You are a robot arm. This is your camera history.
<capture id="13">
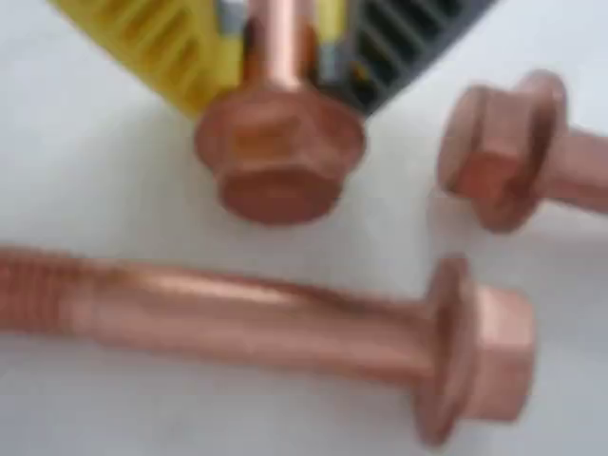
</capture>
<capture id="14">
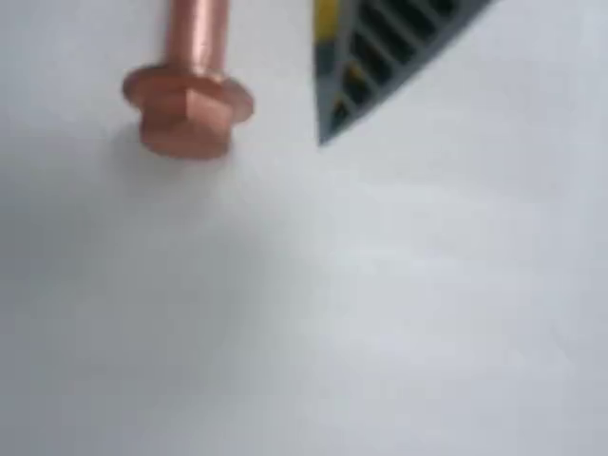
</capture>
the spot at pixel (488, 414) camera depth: 15.5 cm
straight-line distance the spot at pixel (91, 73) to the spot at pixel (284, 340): 12.5 cm
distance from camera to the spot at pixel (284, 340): 16.4 cm
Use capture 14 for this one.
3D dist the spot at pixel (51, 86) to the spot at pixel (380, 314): 15.2 cm
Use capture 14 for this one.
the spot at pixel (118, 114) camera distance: 16.6 cm
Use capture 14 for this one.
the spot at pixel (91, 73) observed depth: 16.6 cm
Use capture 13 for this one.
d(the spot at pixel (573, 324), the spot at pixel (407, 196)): 5.7 cm
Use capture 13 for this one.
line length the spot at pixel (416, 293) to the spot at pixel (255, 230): 4.8 cm
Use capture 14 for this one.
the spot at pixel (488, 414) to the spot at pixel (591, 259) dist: 6.5 cm
